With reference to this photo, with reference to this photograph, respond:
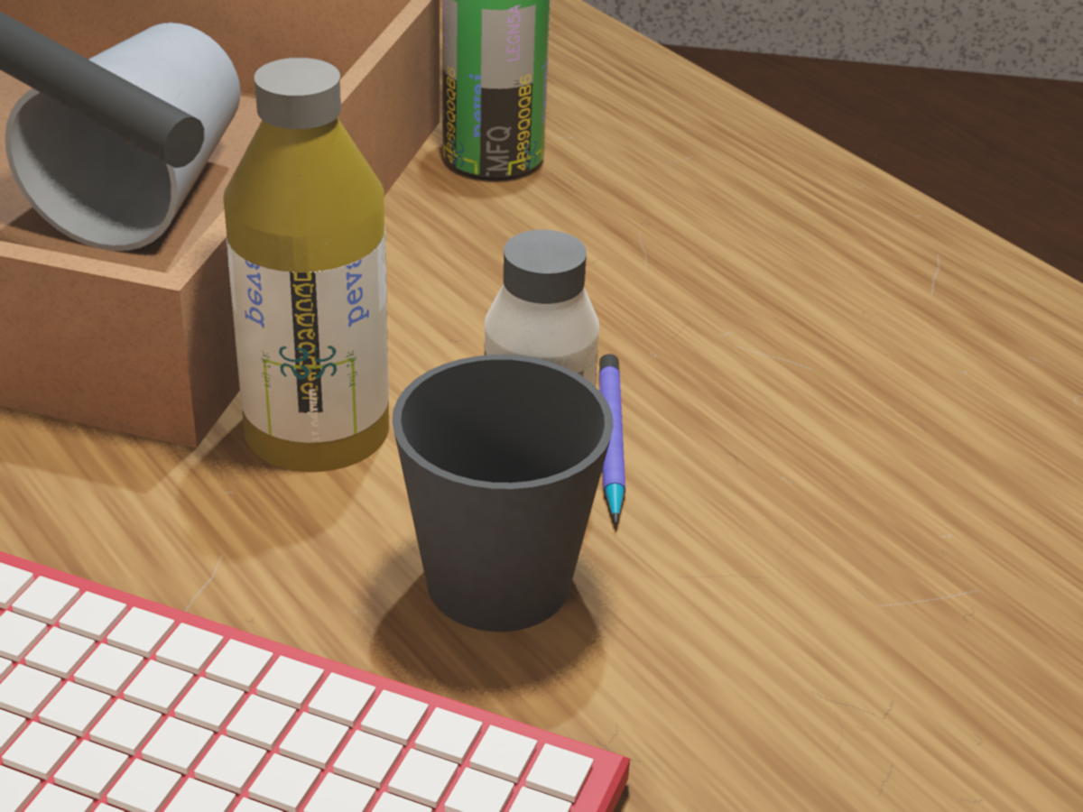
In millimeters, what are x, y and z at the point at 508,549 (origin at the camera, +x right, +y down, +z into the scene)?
(-11, 48, 559)

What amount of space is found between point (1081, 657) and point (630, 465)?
0.186 meters

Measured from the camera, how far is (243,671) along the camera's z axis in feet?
1.797

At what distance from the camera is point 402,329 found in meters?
0.740

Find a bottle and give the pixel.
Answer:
(308, 278)

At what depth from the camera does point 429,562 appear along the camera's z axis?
583 mm

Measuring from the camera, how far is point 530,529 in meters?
0.553

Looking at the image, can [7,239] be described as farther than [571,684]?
Yes

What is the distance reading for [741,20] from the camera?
3.138 metres

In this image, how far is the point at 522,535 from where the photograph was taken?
0.554 m

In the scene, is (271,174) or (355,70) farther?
(355,70)

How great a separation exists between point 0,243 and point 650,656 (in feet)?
0.973

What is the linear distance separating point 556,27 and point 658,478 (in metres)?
0.429

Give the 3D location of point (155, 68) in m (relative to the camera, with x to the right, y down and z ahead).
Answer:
(-0.176, -0.155, 0.762)

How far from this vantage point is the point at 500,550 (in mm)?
559

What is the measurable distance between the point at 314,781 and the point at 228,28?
0.504 m

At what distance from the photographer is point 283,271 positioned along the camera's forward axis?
23.73 inches
